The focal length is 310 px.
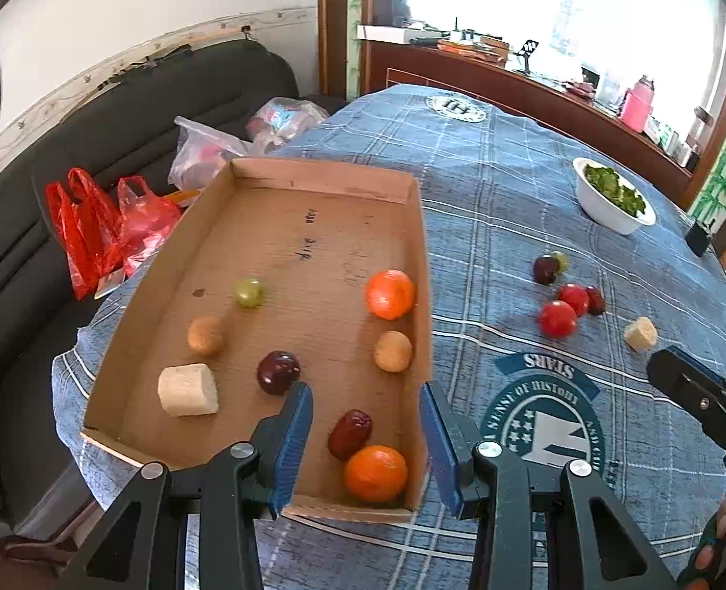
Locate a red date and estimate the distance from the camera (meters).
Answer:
[350,433], 0.166 meters

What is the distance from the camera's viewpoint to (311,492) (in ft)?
0.518

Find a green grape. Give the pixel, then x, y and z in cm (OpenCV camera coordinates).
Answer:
[248,292], at (-8.4, -0.2, 22.0)

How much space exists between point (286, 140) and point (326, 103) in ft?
1.450

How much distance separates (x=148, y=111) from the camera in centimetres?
71.2

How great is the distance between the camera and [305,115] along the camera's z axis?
2.793ft

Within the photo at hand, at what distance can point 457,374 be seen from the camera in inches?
8.41

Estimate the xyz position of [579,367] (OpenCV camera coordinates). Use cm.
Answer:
(18.6, 6.0, 21.8)

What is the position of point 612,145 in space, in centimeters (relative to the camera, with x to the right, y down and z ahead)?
(68.8, -42.4, 59.1)

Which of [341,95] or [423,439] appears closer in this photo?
[423,439]

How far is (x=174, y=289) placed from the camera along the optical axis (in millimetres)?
234

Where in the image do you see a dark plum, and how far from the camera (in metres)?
[278, 372], 0.181 metres

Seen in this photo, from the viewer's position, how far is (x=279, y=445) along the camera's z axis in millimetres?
79

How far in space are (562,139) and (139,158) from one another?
1.163 metres

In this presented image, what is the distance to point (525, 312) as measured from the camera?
250 millimetres

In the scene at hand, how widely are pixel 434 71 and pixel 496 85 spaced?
22.7 centimetres

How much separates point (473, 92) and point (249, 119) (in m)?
0.771

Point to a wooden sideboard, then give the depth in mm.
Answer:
[533, 96], 663 mm

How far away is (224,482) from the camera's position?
0.202 ft

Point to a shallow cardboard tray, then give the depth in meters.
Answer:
(319, 170), 0.314 meters

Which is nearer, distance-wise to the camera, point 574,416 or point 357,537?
point 357,537

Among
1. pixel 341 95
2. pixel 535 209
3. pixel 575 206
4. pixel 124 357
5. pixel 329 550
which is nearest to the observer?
pixel 329 550
